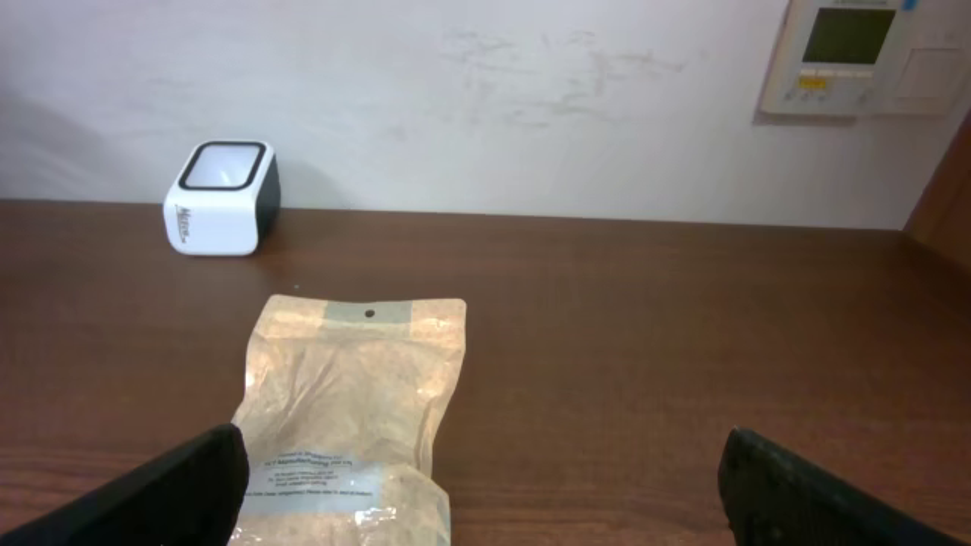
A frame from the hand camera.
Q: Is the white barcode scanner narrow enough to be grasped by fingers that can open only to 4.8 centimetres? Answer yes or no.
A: No
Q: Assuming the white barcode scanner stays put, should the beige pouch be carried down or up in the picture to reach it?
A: Up
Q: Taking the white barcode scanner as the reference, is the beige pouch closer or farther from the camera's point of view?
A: Closer
